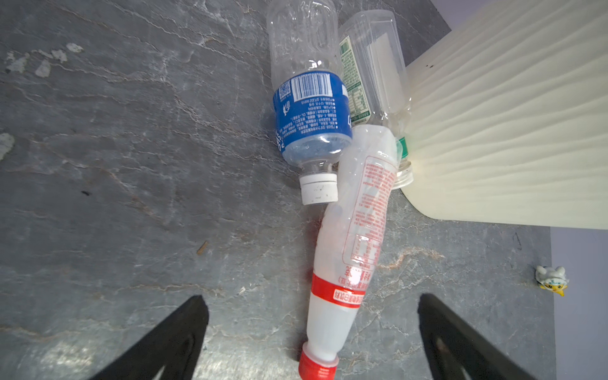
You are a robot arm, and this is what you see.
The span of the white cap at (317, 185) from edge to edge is 29 mm.
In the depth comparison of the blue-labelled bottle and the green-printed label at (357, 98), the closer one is the blue-labelled bottle.
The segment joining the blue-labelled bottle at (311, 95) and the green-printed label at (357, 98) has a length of 79 mm.
